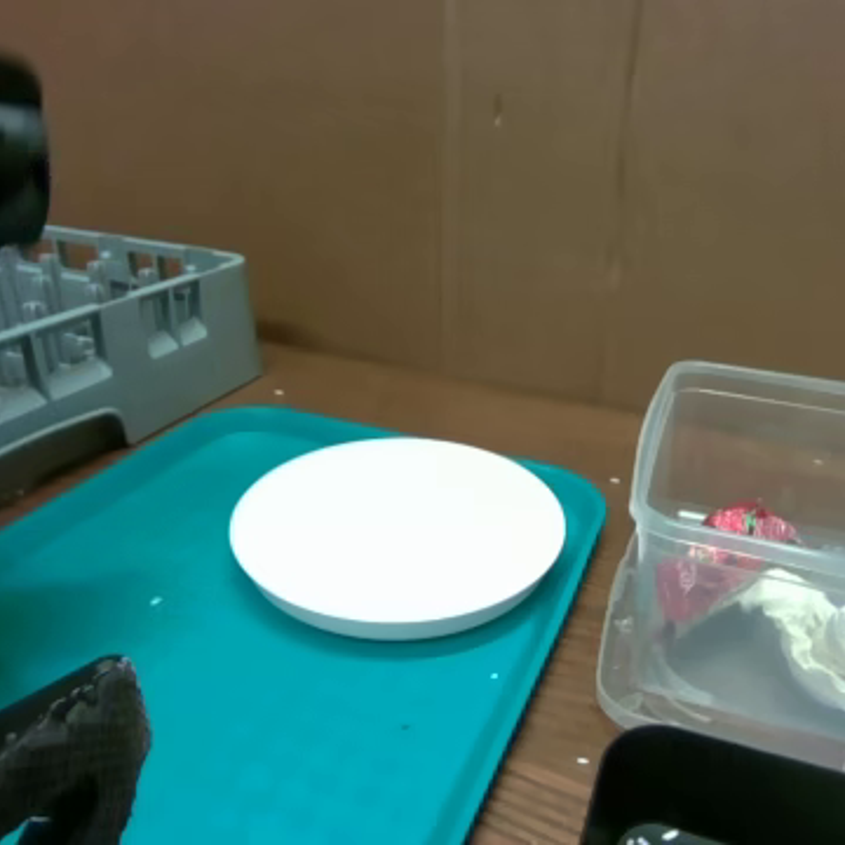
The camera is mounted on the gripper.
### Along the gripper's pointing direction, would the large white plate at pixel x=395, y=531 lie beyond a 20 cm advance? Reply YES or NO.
YES.

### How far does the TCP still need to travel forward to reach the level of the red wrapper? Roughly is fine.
About 18 cm.

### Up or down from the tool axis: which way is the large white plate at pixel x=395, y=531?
Down.

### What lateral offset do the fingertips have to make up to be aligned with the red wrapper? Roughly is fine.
8 cm to the right.

